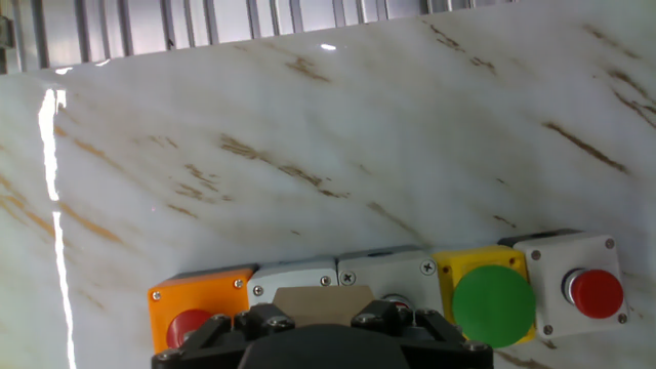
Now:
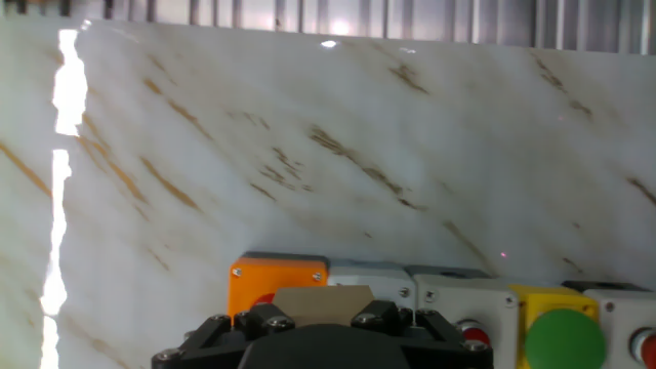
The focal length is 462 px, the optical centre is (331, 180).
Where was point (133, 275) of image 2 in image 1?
[70, 320]
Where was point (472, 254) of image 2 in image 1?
[403, 232]
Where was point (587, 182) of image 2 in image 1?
[503, 137]
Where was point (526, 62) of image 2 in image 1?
[417, 31]
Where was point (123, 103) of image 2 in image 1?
[30, 151]
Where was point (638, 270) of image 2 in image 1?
[574, 214]
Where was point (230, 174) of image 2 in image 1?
[147, 200]
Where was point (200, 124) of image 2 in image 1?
[109, 157]
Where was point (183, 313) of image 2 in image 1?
[126, 348]
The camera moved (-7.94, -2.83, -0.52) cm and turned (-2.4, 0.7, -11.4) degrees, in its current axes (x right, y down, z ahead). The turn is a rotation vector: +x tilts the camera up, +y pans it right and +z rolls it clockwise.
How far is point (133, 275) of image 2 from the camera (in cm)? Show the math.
Same point in image 1: (70, 320)
Lens distortion: small
With the camera's turn undone = (70, 320) rotated by (2.4, -0.7, 11.4) degrees = (44, 246)
Shift in x = 44 - 133 = -89 px
Pixels from centre = 44 - 331 = -287 px
Depth = (focal length × move right - pixels from centre × move ahead) / shift = (462 × (-7.94) - (-287) × (-0.52)) / (-89) = (-3668.28 - 149.24) / (-89) = -3817.52 / (-89) = 42.9 cm
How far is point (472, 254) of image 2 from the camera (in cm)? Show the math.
Same point in image 1: (403, 232)
Lens distortion: small
With the camera's turn undone = (403, 232) rotated by (2.4, -0.7, 11.4) degrees = (387, 225)
Shift in x = 387 - 472 = -85 px
Pixels from centre = 387 - 331 = 56 px
Depth = (focal length × move right - pixels from centre × move ahead) / shift = (462 × (-7.94) - 56 × (-0.52)) / (-85) = (-3668.28 - (-29.12)) / (-85) = -3639.16 / (-85) = 42.8 cm
